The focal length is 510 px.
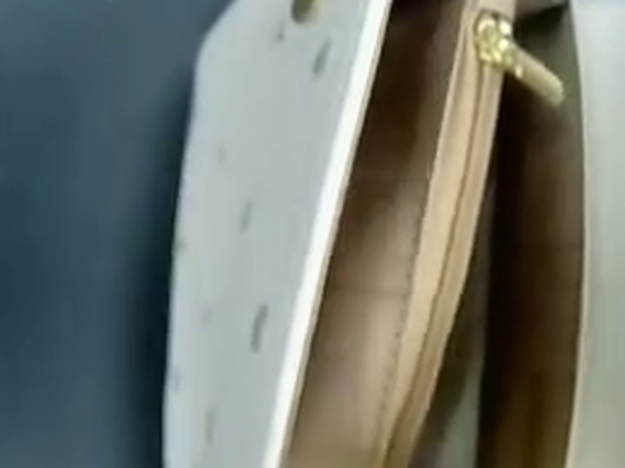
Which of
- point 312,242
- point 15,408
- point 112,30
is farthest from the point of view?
point 112,30

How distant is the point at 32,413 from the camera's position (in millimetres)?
147

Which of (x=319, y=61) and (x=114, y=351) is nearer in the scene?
(x=319, y=61)

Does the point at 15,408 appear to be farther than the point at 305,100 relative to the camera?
Yes

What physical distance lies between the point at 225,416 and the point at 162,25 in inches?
5.96

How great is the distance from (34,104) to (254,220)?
112 millimetres

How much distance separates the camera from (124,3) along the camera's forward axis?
0.178m

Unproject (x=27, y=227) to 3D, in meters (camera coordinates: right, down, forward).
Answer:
(-0.097, -0.006, 0.155)

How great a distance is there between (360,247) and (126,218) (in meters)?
0.106

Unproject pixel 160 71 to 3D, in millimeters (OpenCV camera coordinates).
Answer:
(-59, -63, 184)

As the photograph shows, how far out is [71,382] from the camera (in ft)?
0.510

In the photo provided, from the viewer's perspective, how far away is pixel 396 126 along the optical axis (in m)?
0.101

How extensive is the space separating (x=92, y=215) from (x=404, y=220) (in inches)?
4.63

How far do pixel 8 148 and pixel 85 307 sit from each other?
0.203 feet

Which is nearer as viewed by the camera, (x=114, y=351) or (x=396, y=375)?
(x=396, y=375)

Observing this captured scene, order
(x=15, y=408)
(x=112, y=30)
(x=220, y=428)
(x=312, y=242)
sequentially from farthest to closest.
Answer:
(x=112, y=30) → (x=15, y=408) → (x=220, y=428) → (x=312, y=242)

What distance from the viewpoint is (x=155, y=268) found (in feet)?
0.578

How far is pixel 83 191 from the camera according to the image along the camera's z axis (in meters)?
0.166

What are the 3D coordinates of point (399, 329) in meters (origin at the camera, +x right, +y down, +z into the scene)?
(0.016, 0.018, 0.094)

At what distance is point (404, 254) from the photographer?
9.6cm

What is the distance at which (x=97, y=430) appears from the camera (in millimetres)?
157

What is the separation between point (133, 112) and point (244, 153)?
83mm

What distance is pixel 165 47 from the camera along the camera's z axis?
7.32 inches
